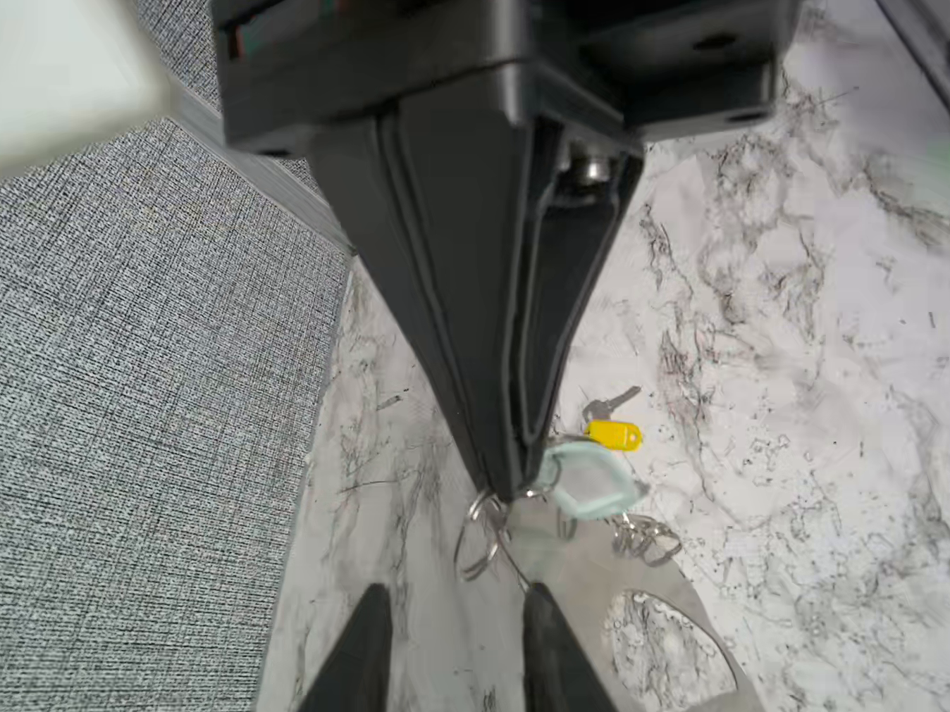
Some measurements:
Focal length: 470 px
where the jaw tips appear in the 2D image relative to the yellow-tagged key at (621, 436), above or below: below
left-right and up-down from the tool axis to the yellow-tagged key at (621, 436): right 146 mm / down 154 mm
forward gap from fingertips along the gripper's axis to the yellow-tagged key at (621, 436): 255 mm
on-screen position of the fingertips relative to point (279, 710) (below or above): above
